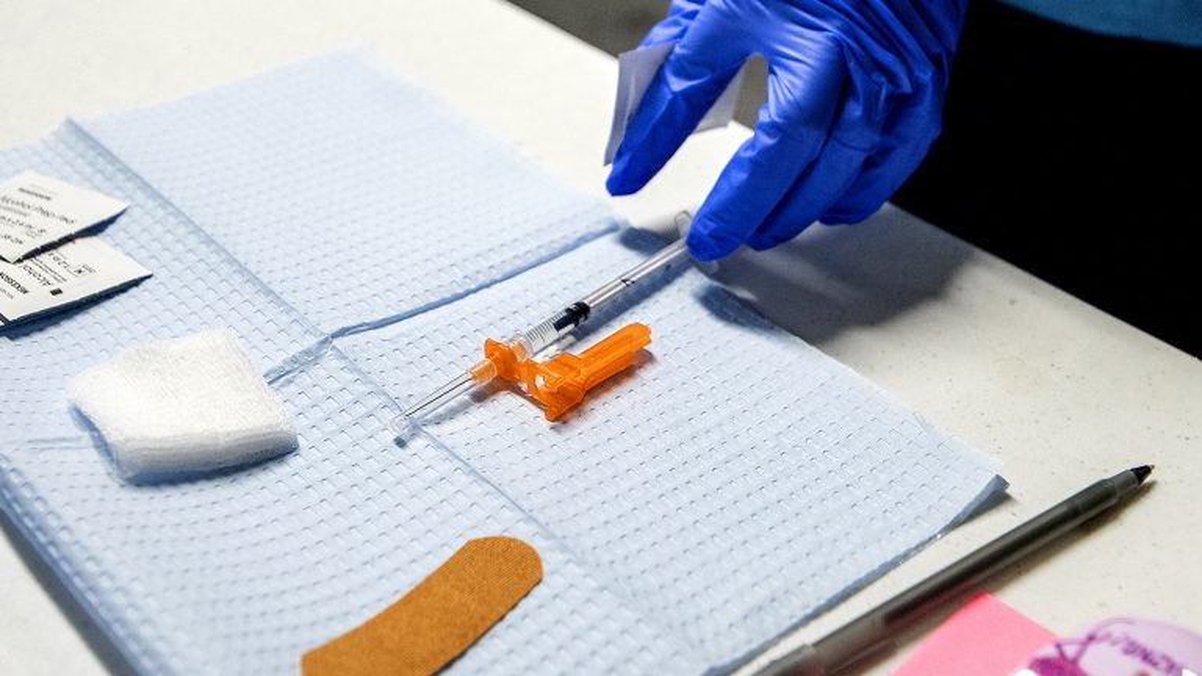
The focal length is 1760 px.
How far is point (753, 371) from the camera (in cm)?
46.9
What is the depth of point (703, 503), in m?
0.427
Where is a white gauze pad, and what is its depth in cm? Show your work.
Pixel: (183, 406)
Endpoints: (68, 395), (290, 418)
Size in the image = √((290 − 68)² + (418 − 395)²) = 223 px
True size ≈ 5.4 cm
Distance from the camera = focal length × true size ÷ size in the image = 1760 × 5.4 ÷ 223 = 42.6 cm
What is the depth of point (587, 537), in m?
0.416
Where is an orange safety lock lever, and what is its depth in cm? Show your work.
Pixel: (562, 368)
Endpoints: (478, 381), (650, 343)
Size in the image = √((650 − 478)² + (381 − 343)²) = 176 px
True size ≈ 4.5 cm
Distance from the camera = focal length × true size ÷ size in the image = 1760 × 4.5 ÷ 176 = 45.0 cm
